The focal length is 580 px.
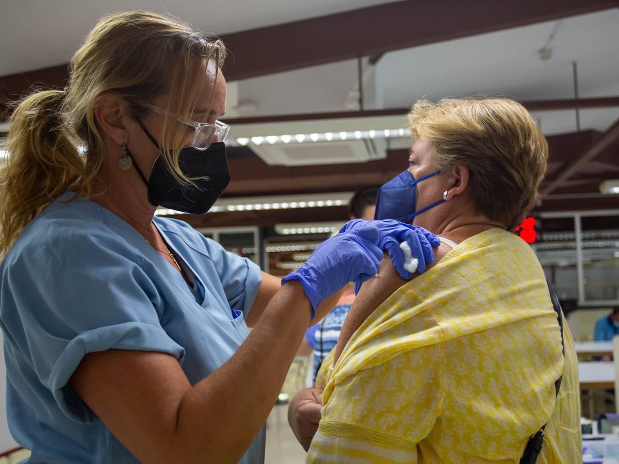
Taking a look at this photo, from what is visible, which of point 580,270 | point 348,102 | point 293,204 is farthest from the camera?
point 580,270

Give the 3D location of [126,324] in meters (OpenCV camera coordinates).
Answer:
(-0.34, 0.17, 1.08)

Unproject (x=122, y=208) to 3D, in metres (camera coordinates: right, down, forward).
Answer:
(-0.46, -0.06, 1.43)

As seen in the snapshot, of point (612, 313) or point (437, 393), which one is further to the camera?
point (612, 313)

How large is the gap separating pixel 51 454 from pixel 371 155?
14.3 ft

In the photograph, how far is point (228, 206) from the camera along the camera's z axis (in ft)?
28.7

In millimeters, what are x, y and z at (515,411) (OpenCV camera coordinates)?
(440, 384, 1229)

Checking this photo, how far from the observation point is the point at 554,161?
8.04 metres

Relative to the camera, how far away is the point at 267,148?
4.99m

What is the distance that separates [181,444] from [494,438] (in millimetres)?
643

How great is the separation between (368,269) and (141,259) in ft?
1.74

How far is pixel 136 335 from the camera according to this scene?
1.09 m

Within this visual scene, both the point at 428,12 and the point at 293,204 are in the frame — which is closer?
the point at 428,12

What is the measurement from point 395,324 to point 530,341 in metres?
0.31

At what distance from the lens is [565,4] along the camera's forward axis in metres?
4.07

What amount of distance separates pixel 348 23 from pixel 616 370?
138 inches

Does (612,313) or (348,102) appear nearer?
(348,102)

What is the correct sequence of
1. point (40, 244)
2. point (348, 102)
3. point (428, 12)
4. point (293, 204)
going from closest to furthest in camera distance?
point (40, 244) → point (428, 12) → point (348, 102) → point (293, 204)

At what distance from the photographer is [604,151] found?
8.29m

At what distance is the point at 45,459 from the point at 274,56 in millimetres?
3458

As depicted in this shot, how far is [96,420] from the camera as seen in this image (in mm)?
1174

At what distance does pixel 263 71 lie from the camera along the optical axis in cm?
415

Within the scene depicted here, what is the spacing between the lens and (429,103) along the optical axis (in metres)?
1.69
